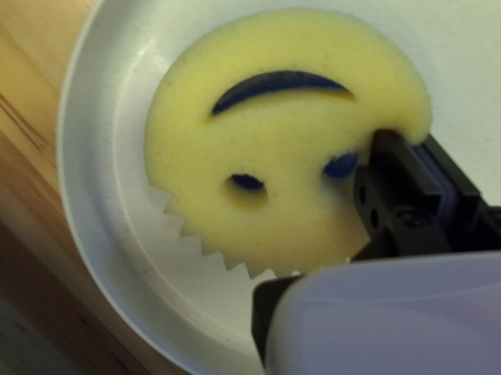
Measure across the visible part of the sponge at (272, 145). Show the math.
Physical span ≈ 10.0 cm
Edge pixels: (213, 251), (346, 14)
Apparent span = √((346 - 213)² + (251 - 14)²) = 272 px
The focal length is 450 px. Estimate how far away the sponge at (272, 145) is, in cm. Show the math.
Depth = focal length · physical span / apparent span = 450 · 10.0 / 272 = 16.5 cm
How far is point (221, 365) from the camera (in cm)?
22.7
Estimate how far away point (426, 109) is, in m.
0.14
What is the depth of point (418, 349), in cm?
6.4
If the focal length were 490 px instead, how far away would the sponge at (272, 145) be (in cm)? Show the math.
Depth = focal length · physical span / apparent span = 490 · 10.0 / 272 = 18.0 cm
